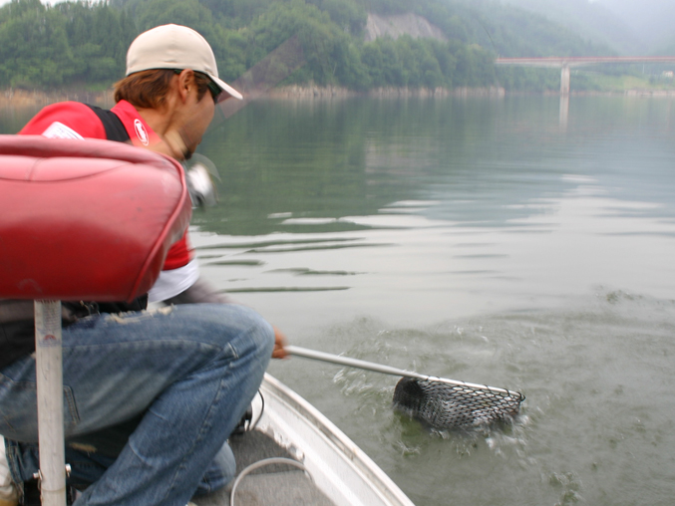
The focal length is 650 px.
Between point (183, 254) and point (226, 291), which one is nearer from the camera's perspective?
point (183, 254)

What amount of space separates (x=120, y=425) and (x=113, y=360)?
46cm

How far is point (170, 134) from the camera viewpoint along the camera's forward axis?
2.45 meters

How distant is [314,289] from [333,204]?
18.8 feet

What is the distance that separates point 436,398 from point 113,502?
2929 mm

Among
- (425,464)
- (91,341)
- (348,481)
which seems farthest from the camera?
(425,464)

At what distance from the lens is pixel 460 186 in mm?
15933

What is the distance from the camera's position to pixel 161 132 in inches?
94.9

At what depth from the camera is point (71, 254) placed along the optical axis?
1.16m

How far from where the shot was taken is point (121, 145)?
1.33m

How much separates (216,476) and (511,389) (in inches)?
128

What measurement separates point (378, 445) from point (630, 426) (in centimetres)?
185

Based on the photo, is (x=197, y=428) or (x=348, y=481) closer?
(x=197, y=428)

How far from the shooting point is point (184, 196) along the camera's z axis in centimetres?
127

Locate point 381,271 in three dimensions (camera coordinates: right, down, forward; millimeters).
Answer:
(569, 245, 8640)

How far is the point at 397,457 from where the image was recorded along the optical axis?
448 centimetres

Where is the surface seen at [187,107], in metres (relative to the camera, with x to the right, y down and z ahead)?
(-0.56, -0.55, 2.43)

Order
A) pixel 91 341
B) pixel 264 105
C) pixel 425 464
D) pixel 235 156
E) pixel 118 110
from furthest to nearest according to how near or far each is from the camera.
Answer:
pixel 264 105 → pixel 235 156 → pixel 425 464 → pixel 118 110 → pixel 91 341

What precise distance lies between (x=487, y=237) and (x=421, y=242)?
118cm

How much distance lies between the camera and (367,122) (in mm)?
41248

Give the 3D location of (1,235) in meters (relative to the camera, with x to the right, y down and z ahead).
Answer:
(-0.61, -0.03, 1.14)

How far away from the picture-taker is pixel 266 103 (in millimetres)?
64793

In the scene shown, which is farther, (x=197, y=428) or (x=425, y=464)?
(x=425, y=464)
